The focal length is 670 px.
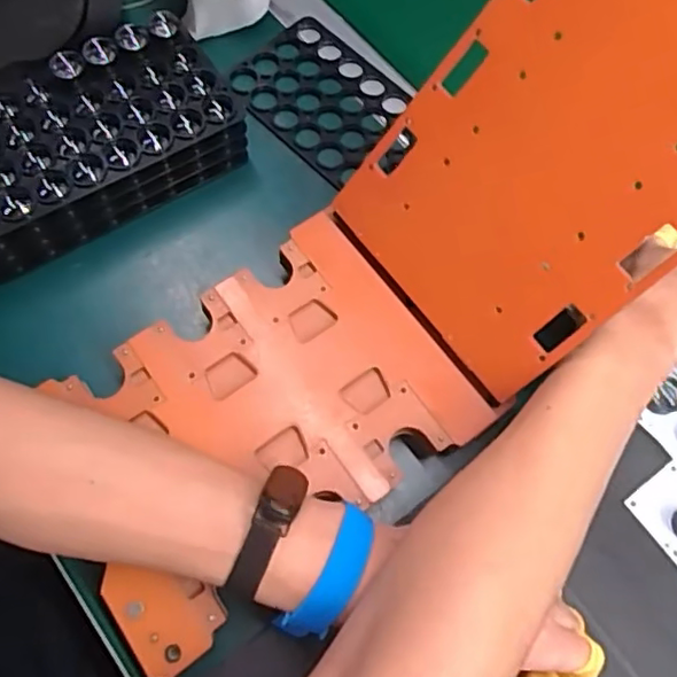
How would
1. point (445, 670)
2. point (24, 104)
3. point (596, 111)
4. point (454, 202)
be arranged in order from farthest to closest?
1. point (24, 104)
2. point (454, 202)
3. point (596, 111)
4. point (445, 670)

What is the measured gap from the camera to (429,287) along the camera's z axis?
1.315 feet

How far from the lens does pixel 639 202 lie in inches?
12.66

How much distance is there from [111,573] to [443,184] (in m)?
0.27

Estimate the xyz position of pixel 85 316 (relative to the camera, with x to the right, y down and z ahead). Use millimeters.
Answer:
(-168, -15, 438)

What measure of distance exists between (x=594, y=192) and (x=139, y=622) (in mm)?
315

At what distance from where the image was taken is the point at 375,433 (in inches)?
15.43

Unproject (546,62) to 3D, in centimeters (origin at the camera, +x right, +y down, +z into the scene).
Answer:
(10.5, -13.9, 32.8)

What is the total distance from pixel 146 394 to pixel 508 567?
0.21 m

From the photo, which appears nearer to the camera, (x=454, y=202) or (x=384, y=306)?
(x=454, y=202)

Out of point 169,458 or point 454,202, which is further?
point 454,202

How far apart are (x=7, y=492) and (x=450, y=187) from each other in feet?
0.89

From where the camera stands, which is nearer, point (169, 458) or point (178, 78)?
point (169, 458)

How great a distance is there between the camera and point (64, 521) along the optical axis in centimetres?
31.0

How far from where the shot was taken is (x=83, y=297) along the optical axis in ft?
1.44

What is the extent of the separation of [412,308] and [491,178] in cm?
9.7

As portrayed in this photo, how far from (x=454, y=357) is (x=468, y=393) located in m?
0.02

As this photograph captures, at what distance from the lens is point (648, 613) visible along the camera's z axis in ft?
1.31

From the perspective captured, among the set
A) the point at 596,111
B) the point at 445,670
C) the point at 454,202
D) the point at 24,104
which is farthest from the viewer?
the point at 24,104

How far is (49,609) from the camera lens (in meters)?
0.56

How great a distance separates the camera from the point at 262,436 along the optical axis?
0.39 m

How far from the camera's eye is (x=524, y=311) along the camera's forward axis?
1.204ft

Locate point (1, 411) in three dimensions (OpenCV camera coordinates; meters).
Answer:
(-0.159, 0.034, 0.313)
